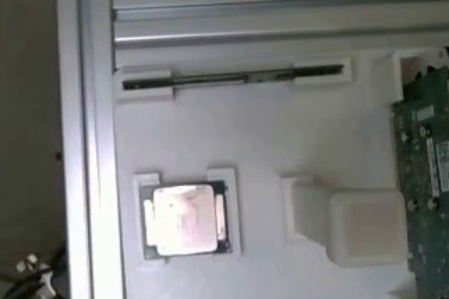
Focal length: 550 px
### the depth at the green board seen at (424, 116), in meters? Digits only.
0.300

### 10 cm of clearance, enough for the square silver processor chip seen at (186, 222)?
Yes

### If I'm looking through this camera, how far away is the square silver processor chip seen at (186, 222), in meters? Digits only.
0.333

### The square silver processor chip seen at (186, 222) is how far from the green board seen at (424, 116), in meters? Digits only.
0.148

